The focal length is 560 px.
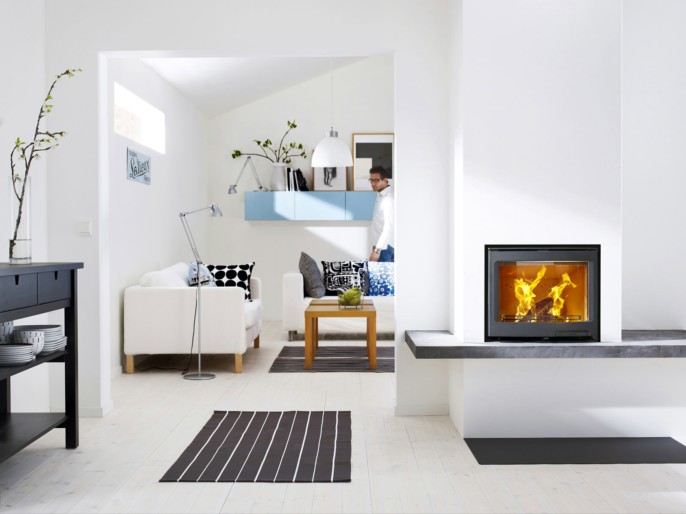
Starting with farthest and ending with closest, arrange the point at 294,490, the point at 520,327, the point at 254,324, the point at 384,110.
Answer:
the point at 384,110 > the point at 254,324 > the point at 520,327 > the point at 294,490

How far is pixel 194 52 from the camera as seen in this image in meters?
3.19

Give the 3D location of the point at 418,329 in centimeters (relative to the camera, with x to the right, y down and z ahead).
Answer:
(44, 42, 326)

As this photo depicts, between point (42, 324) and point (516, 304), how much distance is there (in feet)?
8.50

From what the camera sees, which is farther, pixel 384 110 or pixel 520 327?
pixel 384 110

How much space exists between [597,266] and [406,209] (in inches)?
41.6

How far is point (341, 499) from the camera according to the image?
2.20 m

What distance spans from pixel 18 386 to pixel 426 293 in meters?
2.28

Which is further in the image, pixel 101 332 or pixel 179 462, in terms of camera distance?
pixel 101 332

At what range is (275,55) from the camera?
10.7 feet

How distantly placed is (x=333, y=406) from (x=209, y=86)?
391 cm

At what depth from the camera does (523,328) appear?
111 inches

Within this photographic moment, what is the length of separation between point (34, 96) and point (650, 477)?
3601 millimetres

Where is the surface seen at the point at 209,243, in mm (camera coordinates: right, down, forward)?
(-1703, -167, 7133)

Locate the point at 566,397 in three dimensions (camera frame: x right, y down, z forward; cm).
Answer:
(115, 72, 288)

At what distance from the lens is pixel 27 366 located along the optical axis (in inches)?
93.0

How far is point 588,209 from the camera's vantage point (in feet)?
9.29

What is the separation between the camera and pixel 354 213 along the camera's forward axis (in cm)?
688

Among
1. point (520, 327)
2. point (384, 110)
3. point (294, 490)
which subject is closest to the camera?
point (294, 490)

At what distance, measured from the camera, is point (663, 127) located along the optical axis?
3094mm

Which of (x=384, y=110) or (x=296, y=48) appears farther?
(x=384, y=110)

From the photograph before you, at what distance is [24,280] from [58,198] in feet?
3.53

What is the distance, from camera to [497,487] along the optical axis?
2.30 meters
